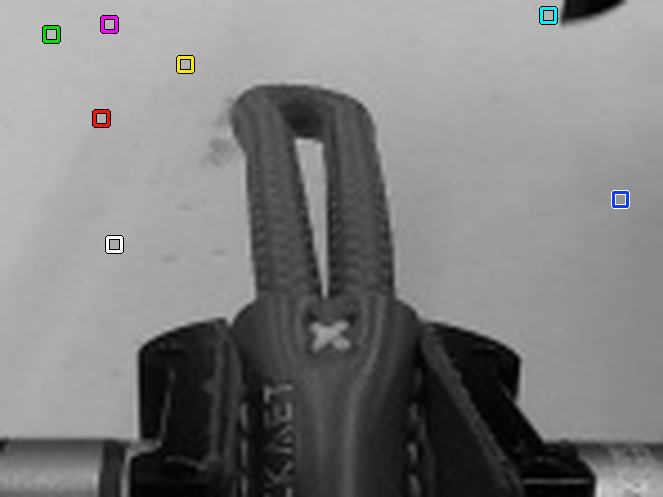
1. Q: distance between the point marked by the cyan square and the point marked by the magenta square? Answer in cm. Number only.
21.3
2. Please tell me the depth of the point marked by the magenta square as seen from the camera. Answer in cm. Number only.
47.3
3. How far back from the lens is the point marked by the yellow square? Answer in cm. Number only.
45.3
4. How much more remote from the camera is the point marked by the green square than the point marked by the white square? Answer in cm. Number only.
9.8
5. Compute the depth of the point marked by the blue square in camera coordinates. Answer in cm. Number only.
40.6
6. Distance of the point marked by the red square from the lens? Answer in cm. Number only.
42.1
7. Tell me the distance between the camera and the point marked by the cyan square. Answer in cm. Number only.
50.3
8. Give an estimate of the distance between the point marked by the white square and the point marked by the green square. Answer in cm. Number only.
14.9
